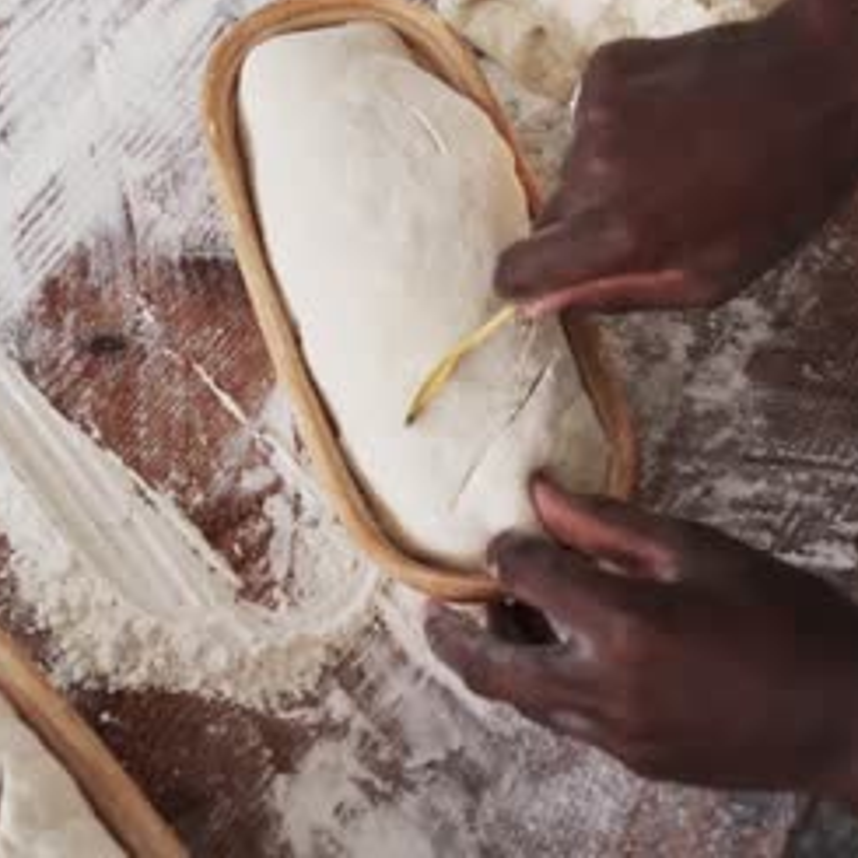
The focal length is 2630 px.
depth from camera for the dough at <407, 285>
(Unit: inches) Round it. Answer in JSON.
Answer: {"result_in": 44}
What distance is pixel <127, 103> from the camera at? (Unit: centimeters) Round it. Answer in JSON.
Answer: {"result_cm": 126}
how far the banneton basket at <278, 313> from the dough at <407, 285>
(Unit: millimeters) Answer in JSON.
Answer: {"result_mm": 63}
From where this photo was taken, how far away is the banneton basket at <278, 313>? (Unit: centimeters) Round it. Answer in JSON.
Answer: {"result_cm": 114}
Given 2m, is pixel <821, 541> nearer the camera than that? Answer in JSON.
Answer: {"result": true}
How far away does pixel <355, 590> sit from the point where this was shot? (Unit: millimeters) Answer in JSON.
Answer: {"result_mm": 1160}
